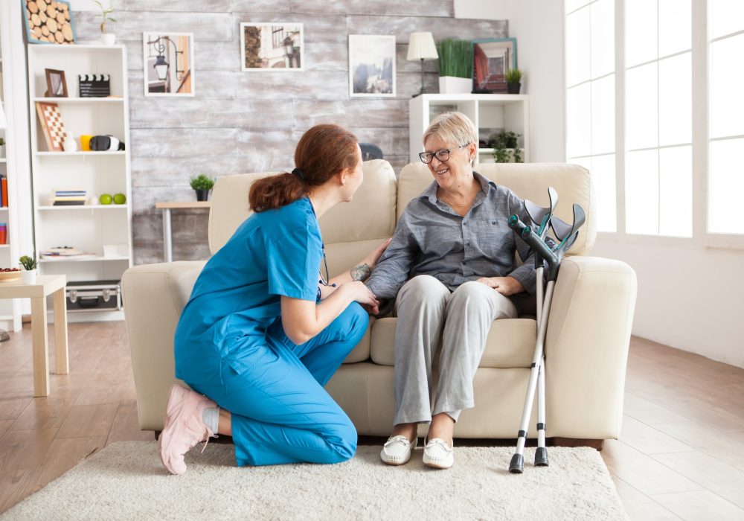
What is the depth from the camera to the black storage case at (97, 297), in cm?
528.1
